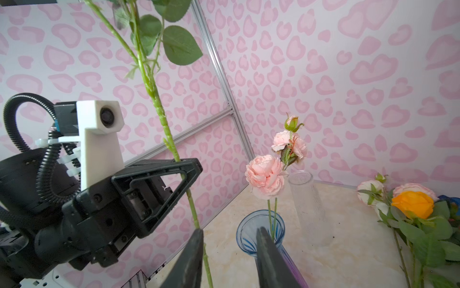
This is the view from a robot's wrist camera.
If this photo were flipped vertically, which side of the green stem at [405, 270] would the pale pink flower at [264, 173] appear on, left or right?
Left
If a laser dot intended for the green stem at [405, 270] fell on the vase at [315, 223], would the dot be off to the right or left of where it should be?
Left
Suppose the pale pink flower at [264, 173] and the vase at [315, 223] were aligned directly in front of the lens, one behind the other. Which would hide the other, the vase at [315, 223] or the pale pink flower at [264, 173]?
The pale pink flower
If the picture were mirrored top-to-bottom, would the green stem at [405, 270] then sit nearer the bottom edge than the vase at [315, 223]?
No
